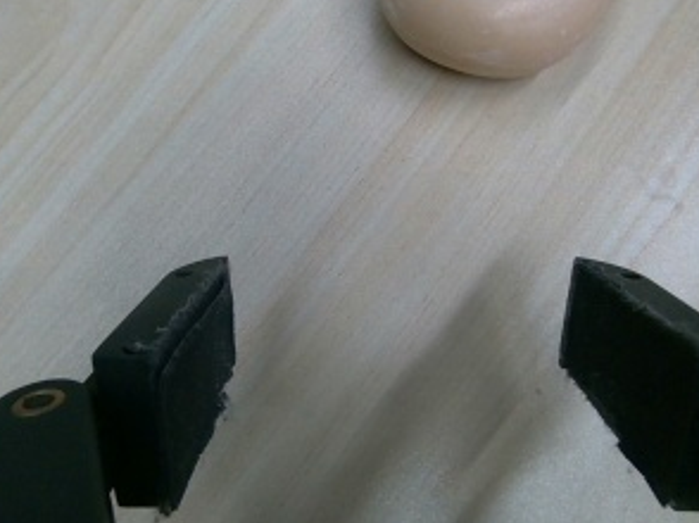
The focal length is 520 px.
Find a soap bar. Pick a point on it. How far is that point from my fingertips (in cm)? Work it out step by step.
Where the fingertips would meet: at (398, 293), depth ≈ 11.4 cm
Soap bar: at (495, 24), depth ≈ 11.1 cm
Forward = object depth − fingertip depth = 11.1 − 11.4 = -0.3 cm
Right of the fingertips ≈ 2.1 cm
Down from the fingertips ≈ -5.8 cm
Distance = √(forward² + right² + down²) = √((-0.3)² + 2.1² + (-5.8)²) = 6.2 cm
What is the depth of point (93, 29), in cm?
13.5
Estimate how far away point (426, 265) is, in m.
0.124
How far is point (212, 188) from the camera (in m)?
0.128
